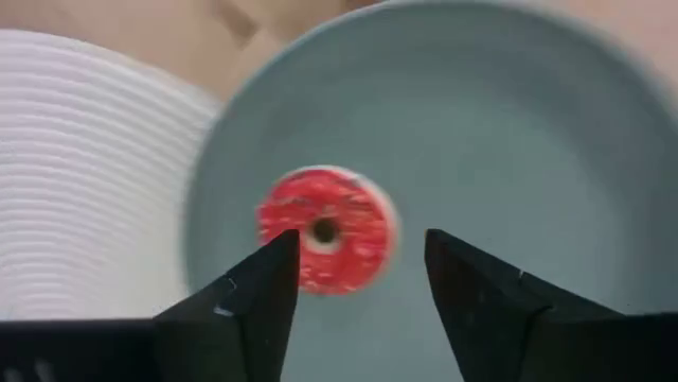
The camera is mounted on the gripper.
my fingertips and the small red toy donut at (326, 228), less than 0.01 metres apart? no
